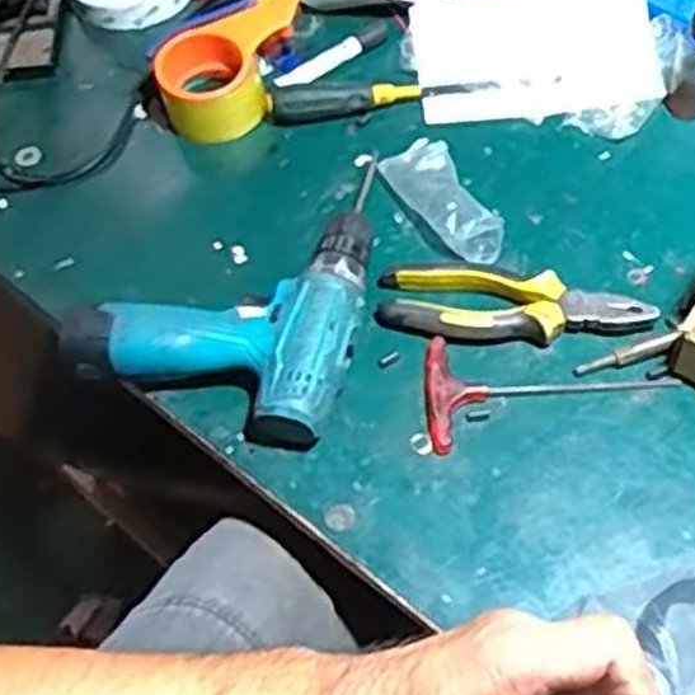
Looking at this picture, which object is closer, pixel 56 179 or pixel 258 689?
pixel 258 689

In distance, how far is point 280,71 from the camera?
0.88 m

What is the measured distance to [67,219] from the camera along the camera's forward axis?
803 mm

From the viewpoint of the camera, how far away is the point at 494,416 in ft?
2.22

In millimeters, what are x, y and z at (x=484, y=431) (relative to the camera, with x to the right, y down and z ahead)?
(96, 57, 671)

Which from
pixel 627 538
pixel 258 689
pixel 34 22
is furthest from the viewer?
pixel 34 22

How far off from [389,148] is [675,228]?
248 mm

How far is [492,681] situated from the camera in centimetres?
37.7

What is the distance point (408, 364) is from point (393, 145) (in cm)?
21.9

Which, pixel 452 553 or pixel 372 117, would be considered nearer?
pixel 452 553

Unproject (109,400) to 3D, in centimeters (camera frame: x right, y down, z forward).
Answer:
(-24.3, 5.4, 103.8)

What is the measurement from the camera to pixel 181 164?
32.64 inches

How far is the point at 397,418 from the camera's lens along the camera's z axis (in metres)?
0.69

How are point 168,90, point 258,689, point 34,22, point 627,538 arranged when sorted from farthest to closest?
point 34,22, point 168,90, point 627,538, point 258,689

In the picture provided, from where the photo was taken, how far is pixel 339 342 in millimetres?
672

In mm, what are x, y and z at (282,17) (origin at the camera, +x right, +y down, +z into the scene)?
(-56, -293, 862)

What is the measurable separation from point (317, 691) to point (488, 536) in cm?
24.7

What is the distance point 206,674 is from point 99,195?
50.2cm

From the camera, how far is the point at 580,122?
0.82 m

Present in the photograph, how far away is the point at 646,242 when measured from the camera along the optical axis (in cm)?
75.6

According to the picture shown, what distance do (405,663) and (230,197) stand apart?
492 mm

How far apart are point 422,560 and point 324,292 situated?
0.20m
